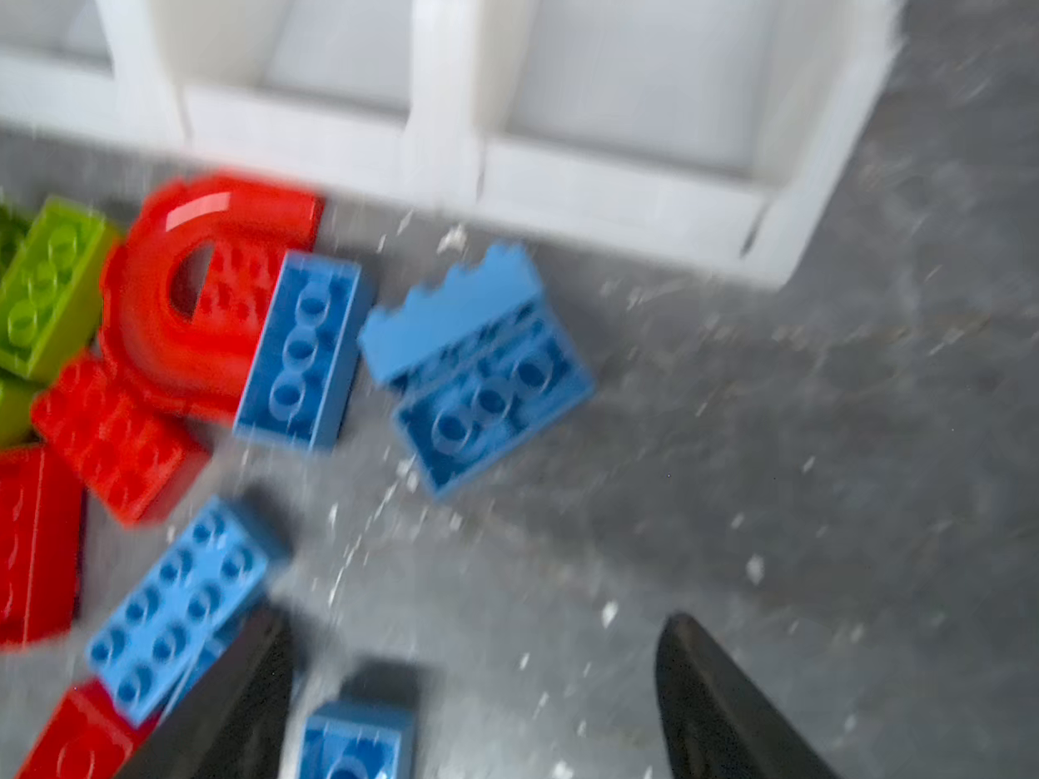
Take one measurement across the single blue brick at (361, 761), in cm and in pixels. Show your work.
True span: about 3.4 cm
Edges: (299, 756), (411, 766)
Span in the image = sqrt((411 - 299)^2 + (766 - 756)^2) = 112 px
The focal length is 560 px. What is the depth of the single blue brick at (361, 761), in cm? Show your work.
Depth = focal length * true span / span in the image = 560 * 3.4 / 112 = 17.0 cm
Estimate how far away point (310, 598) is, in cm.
20.6
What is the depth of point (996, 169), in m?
0.209
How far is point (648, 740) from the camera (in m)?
0.179
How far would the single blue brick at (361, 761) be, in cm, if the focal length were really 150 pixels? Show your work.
Depth = focal length * true span / span in the image = 150 * 3.4 / 112 = 4.6 cm
